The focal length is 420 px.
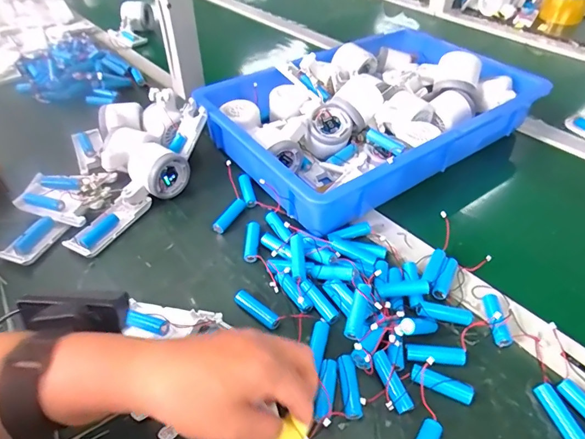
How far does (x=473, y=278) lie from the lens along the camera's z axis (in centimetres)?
43.5

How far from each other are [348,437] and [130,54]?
31.97 inches

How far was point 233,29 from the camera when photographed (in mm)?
1195

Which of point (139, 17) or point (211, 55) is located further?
point (211, 55)

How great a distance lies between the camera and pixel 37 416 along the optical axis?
0.250 metres

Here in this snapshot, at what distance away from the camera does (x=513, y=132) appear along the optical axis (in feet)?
2.063

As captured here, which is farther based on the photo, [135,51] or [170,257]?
[135,51]

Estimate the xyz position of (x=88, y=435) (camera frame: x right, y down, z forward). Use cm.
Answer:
(-16.1, 17.1, 33.2)

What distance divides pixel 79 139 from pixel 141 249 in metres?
0.241

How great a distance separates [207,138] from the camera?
64.5 cm

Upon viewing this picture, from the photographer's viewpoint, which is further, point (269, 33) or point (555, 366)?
point (269, 33)

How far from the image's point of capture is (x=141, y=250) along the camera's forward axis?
473 millimetres

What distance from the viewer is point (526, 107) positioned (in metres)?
0.574

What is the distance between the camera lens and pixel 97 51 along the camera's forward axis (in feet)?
2.544

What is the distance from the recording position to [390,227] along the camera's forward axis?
19.21 inches

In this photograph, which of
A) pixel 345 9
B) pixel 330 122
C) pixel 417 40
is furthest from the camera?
pixel 345 9

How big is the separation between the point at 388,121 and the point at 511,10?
0.619 metres

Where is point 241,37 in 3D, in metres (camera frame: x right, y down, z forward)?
(-0.149, -0.535, 1.232)

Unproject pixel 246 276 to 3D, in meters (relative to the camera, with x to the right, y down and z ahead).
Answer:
(-0.049, 0.061, 0.448)

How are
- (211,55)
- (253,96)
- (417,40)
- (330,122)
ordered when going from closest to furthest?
1. (330,122)
2. (253,96)
3. (417,40)
4. (211,55)

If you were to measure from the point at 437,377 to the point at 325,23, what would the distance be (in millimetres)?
1519

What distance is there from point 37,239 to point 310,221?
12.25 inches

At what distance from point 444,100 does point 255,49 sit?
2.830ft
